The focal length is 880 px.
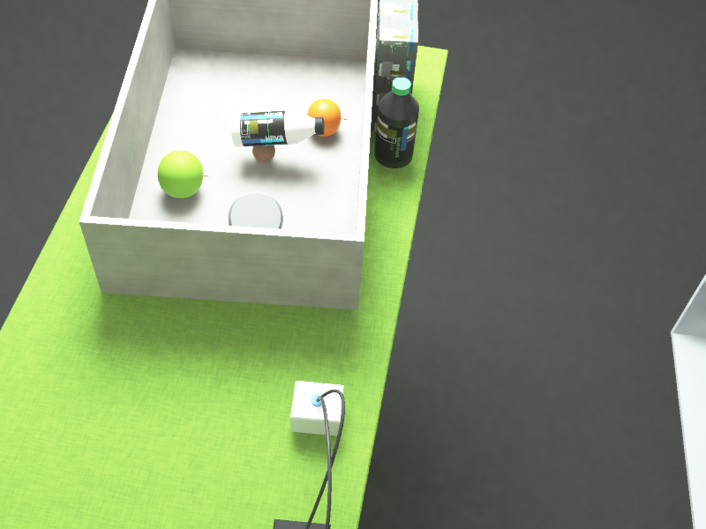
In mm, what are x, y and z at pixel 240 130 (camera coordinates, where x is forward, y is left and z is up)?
(1474, 188, 225)

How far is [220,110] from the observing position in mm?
1620

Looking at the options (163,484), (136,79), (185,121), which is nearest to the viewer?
(163,484)

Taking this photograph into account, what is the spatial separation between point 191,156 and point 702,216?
185.0cm

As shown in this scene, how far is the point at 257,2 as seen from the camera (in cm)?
162.6

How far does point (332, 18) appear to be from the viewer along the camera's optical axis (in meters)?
1.647

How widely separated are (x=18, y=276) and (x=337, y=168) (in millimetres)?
1314

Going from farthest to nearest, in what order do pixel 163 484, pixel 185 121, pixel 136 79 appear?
pixel 185 121
pixel 136 79
pixel 163 484

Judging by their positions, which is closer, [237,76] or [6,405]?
[6,405]

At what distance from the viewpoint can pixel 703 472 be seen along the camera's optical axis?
2.183m

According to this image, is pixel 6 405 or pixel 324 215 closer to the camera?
pixel 6 405

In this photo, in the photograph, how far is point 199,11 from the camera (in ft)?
5.414

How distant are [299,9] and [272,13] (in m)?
0.053

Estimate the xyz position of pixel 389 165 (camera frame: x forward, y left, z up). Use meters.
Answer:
(1.550, -0.065, 0.175)

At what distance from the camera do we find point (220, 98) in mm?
1641

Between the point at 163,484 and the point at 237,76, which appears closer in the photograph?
the point at 163,484

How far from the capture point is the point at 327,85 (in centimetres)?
167.6

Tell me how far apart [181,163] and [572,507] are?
1305mm

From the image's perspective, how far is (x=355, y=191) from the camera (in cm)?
151.3

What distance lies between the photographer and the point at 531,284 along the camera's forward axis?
8.300 ft

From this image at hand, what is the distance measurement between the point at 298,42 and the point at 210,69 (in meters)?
0.177

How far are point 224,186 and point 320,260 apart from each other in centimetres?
31.9

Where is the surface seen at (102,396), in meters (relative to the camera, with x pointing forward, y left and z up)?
(1.258, 0.358, -0.189)
